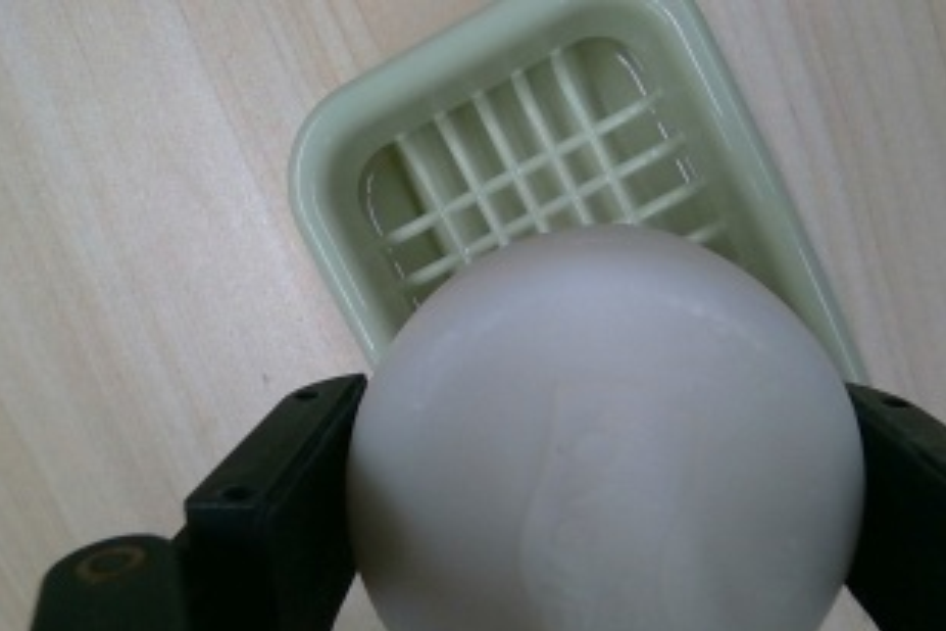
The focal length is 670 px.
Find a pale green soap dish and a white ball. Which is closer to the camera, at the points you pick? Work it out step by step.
Pale green soap dish: at (558, 120), depth ≈ 13.7 cm
White ball: at (607, 467), depth ≈ 7.1 cm
Compare the depths: 7.1 < 13.7
Answer: white ball
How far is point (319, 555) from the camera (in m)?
0.08
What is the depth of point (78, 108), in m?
0.15
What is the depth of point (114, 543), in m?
0.07
